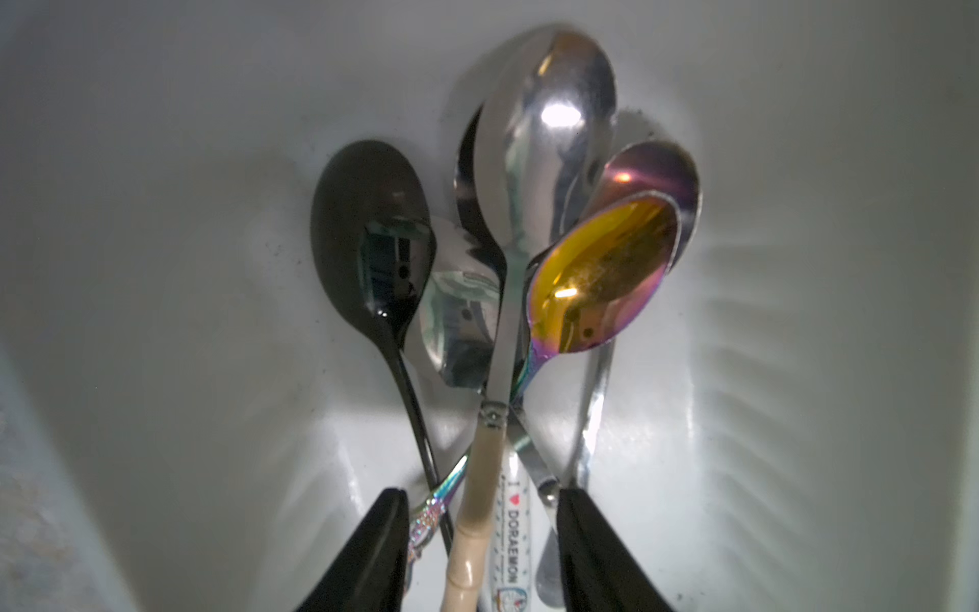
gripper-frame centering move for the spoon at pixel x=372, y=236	3.2 centimeters left and 6.1 centimeters up.
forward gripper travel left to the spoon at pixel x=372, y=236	3.4 centimeters.
